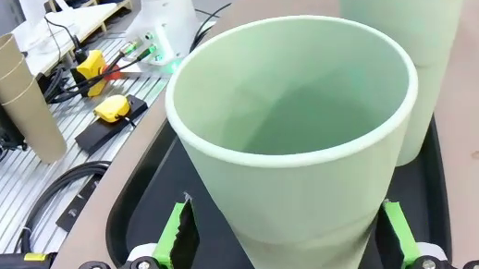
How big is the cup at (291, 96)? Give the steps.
Real size ≈ 9.8 cm
Endpoints: (248, 24), (370, 226)
Size in the image = √((370 − 248)² + (226 − 24)²) = 236 px
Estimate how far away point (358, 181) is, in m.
0.094
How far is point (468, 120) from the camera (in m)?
0.304
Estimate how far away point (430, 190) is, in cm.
24.3
